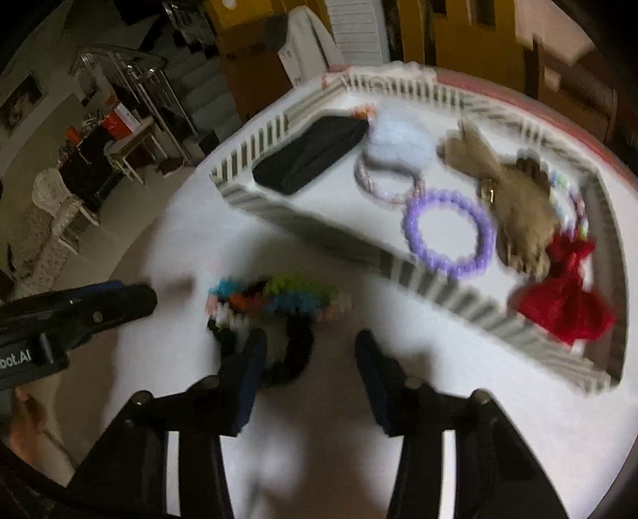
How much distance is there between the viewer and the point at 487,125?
175 millimetres

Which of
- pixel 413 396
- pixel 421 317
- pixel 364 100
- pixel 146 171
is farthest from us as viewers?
pixel 146 171

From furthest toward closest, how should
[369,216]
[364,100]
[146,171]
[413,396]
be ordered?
[146,171]
[364,100]
[369,216]
[413,396]

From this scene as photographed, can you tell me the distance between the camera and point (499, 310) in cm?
8.3

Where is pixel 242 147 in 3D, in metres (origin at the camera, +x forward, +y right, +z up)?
(0.184, -0.056, 0.107)

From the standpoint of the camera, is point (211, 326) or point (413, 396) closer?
point (413, 396)

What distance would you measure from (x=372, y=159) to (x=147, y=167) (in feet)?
9.752

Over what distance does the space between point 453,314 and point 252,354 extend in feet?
0.354

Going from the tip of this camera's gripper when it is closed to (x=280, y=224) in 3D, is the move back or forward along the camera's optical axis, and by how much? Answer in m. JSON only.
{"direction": "forward", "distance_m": 0.042}

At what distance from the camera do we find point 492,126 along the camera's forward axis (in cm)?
17.1

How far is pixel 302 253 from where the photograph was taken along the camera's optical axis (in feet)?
0.537

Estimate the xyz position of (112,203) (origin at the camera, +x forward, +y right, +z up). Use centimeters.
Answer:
(205.4, -225.4, 80.7)

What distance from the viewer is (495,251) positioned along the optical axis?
13.0cm

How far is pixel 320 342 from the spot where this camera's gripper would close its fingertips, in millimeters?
7

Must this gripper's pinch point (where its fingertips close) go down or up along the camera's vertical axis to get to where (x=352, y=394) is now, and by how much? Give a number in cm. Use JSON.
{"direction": "down", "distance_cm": 2.7}

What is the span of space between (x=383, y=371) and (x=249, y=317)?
0.086 m

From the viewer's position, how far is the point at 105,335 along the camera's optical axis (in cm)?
17.6

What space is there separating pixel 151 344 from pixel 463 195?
270mm

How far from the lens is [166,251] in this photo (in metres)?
0.202

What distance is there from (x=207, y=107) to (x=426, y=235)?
2.412 metres

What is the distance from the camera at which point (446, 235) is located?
14.4cm

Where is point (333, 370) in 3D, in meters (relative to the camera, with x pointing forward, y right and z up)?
(0.124, 0.013, -0.052)

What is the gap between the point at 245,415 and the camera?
0.073 metres

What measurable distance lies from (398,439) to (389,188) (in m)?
0.168

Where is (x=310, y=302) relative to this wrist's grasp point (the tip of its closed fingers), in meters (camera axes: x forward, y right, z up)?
(0.001, 0.000, 0.021)

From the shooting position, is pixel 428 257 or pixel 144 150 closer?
pixel 428 257
